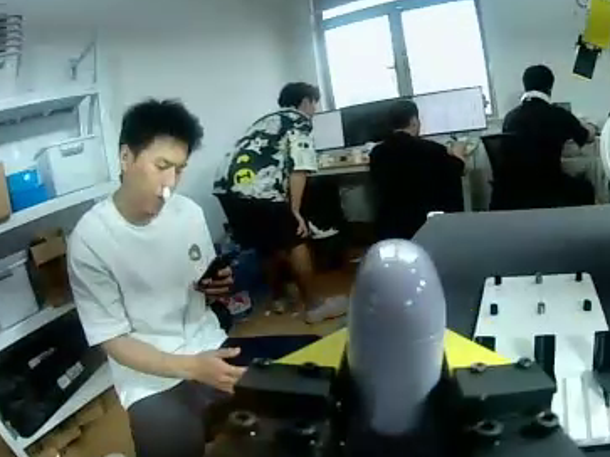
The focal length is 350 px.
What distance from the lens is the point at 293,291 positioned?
2340mm

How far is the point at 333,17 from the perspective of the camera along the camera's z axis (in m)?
3.16

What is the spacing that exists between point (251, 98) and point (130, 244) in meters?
2.42

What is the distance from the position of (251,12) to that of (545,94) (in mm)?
2630

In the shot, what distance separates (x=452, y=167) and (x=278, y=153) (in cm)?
92.6

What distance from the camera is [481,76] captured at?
255.3cm

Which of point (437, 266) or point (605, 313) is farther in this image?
point (437, 266)

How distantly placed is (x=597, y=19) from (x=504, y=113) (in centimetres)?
281.6

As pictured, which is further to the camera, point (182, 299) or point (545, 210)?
point (182, 299)

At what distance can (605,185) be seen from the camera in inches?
67.05

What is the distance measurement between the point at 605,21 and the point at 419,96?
2.52m

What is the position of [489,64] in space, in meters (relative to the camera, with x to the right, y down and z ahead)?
(1.485, -1.372, 2.414)

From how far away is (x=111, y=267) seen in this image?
0.80 metres

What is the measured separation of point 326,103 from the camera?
341.5cm

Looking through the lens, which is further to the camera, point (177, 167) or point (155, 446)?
point (177, 167)

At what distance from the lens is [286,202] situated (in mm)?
1775

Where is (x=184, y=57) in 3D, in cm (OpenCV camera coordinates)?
(-97.3, -121.8, 233.1)

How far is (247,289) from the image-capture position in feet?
7.26

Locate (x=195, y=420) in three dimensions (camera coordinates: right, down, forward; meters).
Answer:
(-0.274, 0.435, 0.702)

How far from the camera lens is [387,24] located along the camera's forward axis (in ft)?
9.45

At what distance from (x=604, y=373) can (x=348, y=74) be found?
11.447 ft

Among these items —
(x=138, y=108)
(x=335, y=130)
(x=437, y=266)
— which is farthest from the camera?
(x=335, y=130)

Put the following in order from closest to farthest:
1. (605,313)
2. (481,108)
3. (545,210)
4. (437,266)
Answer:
1. (605,313)
2. (437,266)
3. (545,210)
4. (481,108)
